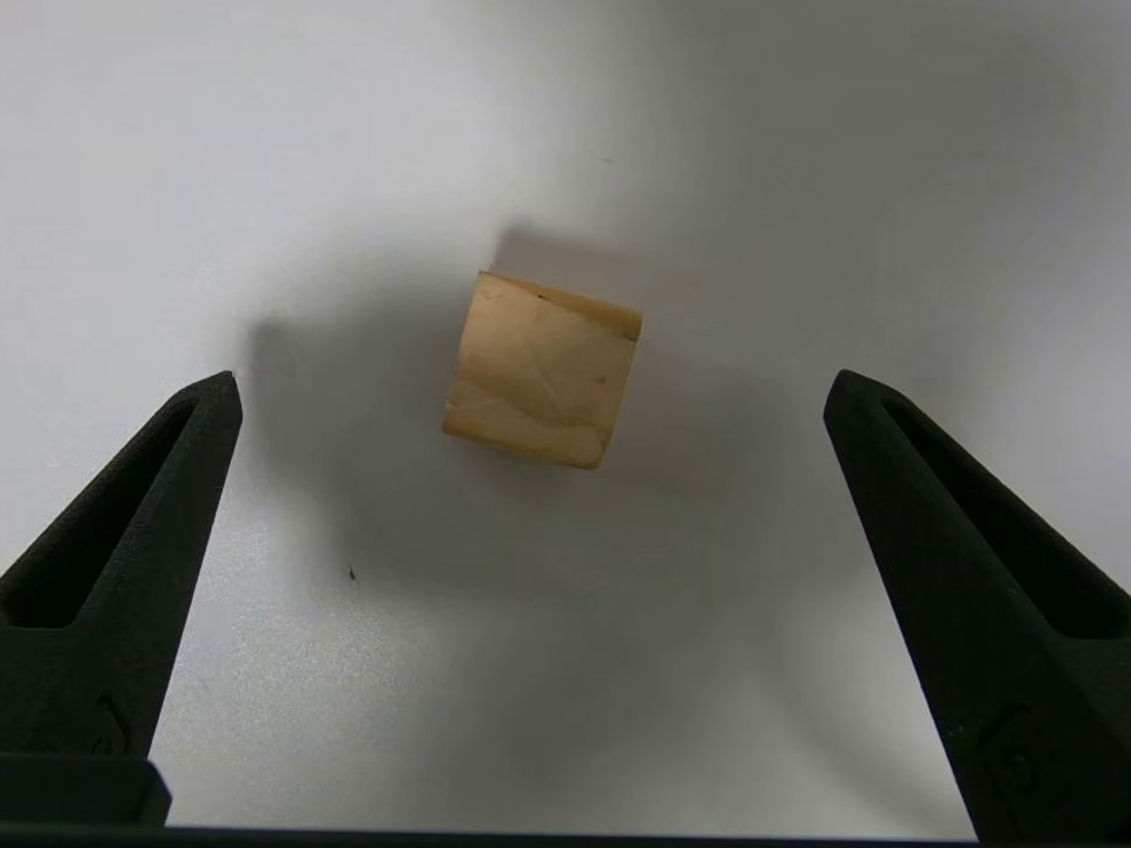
The estimated width of the cube is 0.026m.
The cube is at a depth of 0.114m.
